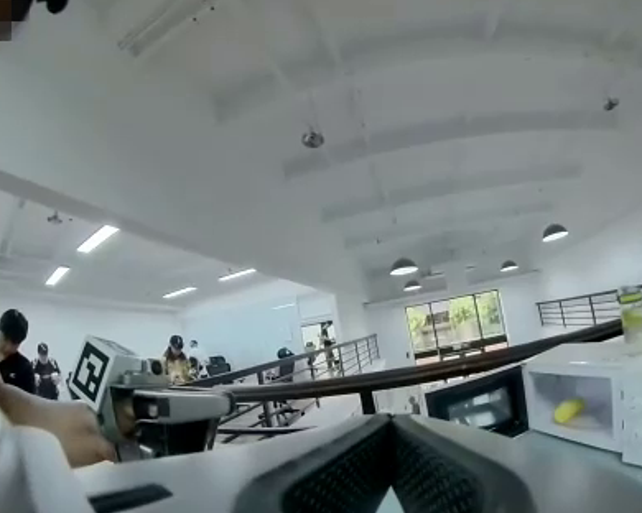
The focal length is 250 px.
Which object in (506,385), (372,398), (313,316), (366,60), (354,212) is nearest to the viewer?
(506,385)

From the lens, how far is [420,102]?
2.508 metres

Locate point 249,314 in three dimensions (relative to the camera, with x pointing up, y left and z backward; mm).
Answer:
(-1403, 1805, -6239)

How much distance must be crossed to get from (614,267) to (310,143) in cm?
560.1

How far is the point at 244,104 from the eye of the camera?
2491 mm

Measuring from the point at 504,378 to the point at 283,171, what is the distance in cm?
367.2

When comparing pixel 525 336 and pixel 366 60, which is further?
pixel 525 336

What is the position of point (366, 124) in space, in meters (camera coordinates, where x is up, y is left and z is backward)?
(1.626, -0.476, -2.879)

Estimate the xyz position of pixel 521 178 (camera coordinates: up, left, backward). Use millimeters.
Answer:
(1554, -3461, -3475)

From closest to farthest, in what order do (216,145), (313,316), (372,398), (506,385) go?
1. (506,385)
2. (372,398)
3. (216,145)
4. (313,316)

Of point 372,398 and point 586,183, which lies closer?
point 372,398

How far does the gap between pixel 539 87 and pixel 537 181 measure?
220.4 centimetres

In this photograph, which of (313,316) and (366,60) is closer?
(366,60)

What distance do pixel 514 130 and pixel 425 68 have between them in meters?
1.799

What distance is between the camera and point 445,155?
10.700 ft

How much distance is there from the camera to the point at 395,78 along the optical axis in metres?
2.224

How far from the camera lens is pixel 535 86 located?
1952 mm

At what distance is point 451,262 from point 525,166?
123.18 inches

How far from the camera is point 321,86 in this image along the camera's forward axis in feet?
7.706

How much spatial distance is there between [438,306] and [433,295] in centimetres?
33.6

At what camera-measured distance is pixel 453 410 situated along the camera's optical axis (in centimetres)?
55.3

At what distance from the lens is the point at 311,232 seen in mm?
5059

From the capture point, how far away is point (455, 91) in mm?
2287
